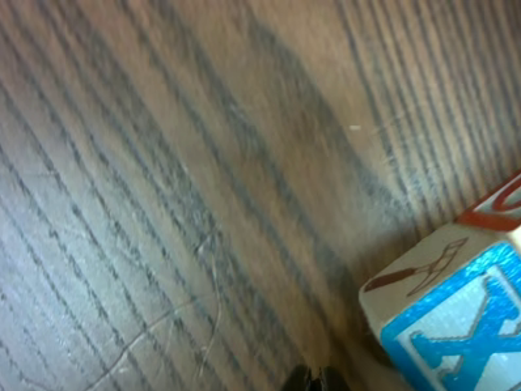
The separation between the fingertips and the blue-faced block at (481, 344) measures 38 mm.
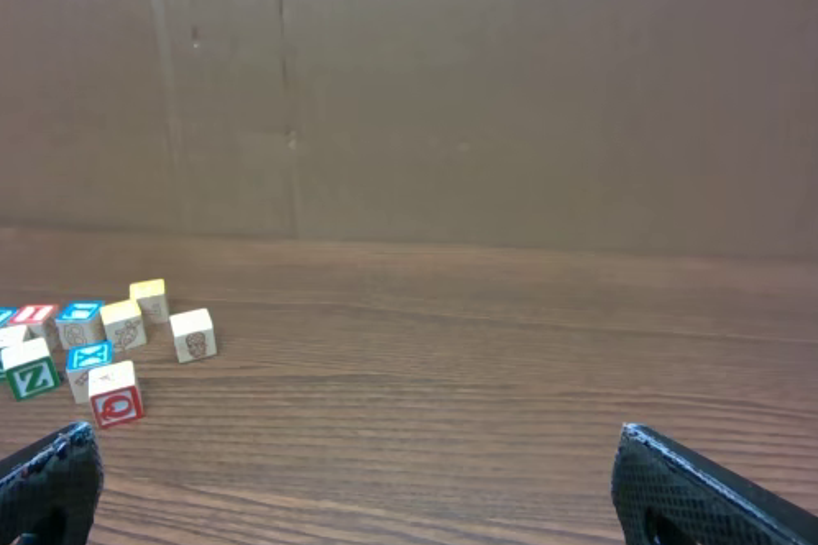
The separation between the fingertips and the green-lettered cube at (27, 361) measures 379 mm.
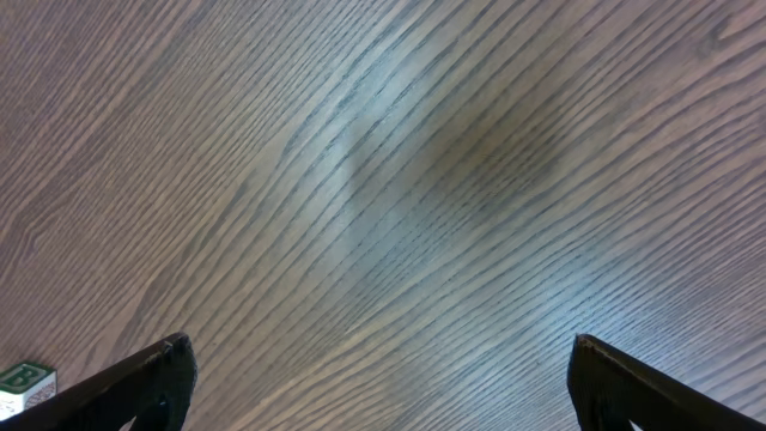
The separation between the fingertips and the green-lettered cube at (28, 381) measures 356 mm.
